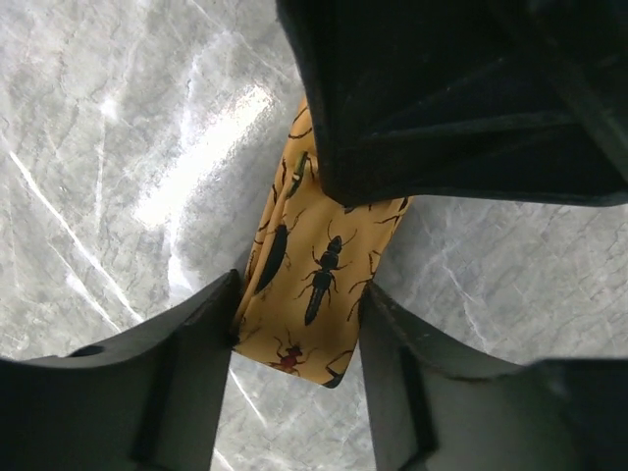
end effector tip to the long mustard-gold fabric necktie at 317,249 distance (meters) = 0.030
